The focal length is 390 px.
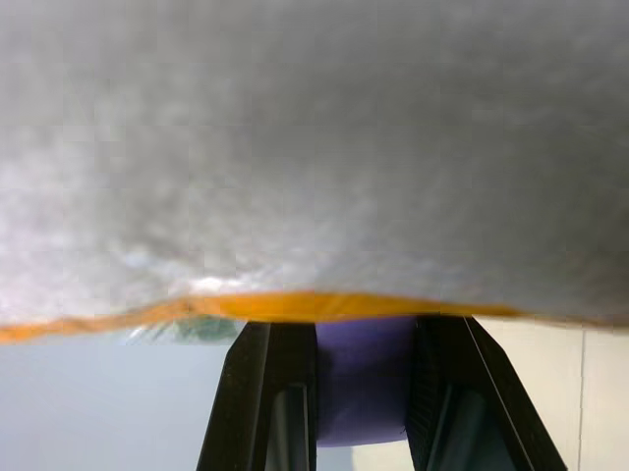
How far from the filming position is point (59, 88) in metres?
0.04

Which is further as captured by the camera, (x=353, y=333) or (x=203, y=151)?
(x=353, y=333)

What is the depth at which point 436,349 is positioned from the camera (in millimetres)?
66

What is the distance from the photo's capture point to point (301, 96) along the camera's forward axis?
4.2cm

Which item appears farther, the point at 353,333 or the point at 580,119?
the point at 353,333

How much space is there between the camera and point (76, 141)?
1.79 inches

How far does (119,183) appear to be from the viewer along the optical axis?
0.158 feet

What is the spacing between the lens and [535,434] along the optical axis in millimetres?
53

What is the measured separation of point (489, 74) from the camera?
0.133ft

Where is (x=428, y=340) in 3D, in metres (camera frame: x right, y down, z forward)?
(0.020, 0.018, 0.069)

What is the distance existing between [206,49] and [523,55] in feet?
0.11

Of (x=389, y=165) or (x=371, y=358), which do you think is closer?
(x=389, y=165)

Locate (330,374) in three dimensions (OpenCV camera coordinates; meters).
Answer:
(0.003, 0.026, 0.074)

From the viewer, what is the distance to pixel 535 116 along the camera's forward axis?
0.04 metres

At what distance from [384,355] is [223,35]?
5.9cm

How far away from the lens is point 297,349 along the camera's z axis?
6.6 cm

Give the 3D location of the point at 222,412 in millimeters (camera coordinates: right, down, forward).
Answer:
(-13, 26, 57)

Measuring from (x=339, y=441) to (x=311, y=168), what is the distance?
0.201ft

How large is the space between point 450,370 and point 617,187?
36 mm
